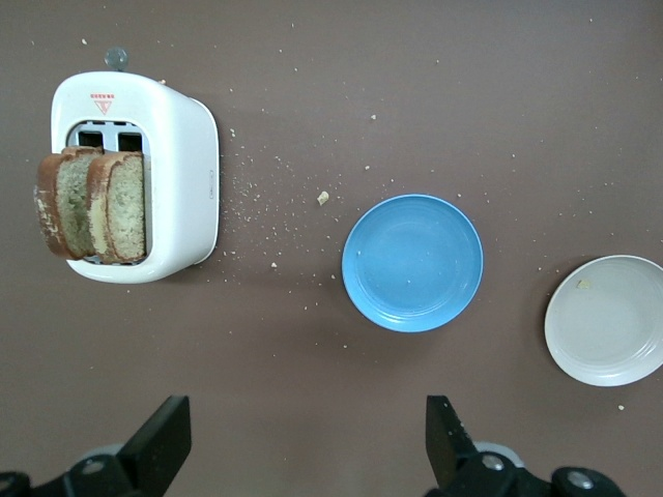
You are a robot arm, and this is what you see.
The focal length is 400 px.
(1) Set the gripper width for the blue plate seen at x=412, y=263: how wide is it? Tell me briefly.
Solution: Roughly 19.6 cm.
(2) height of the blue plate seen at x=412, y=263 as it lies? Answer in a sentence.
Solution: It stands 2.0 cm high.
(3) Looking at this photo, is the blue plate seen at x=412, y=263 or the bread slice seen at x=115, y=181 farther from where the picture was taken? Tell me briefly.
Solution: Looks like the blue plate.
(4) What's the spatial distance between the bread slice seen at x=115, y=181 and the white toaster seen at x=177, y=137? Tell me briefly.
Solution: Estimated: 9.0 cm.
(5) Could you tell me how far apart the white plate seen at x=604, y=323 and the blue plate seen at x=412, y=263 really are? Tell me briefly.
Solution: 29.9 cm or so.
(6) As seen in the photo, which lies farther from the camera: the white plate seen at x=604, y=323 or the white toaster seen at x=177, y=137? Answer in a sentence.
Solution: The white plate is farther.
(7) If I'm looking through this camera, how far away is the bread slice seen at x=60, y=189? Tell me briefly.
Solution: Estimated at 35.9 cm.
